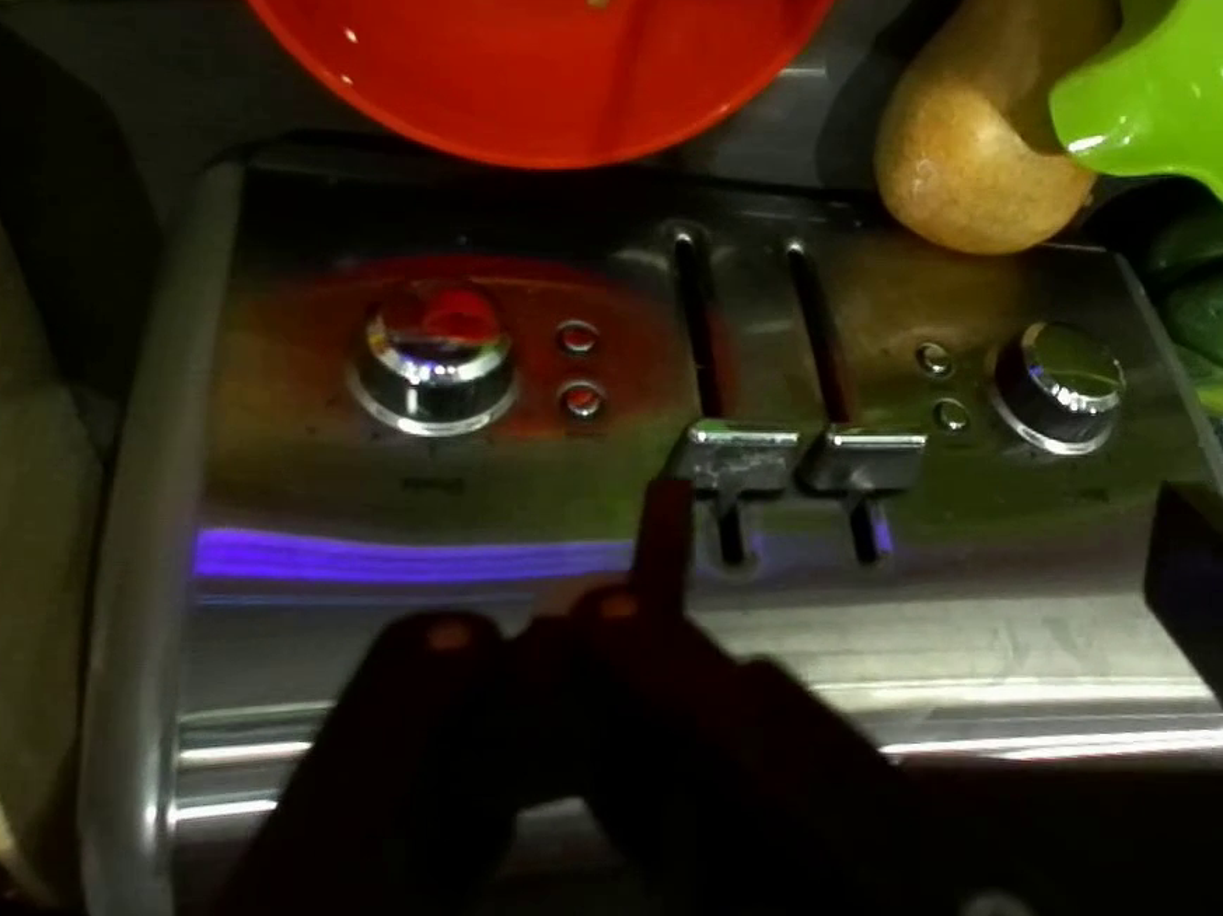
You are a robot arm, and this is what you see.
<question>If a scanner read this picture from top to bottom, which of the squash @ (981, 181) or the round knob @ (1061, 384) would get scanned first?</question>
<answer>the squash</answer>
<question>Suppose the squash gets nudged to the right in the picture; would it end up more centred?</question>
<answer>no</answer>
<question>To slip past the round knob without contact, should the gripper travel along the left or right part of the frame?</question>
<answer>left</answer>
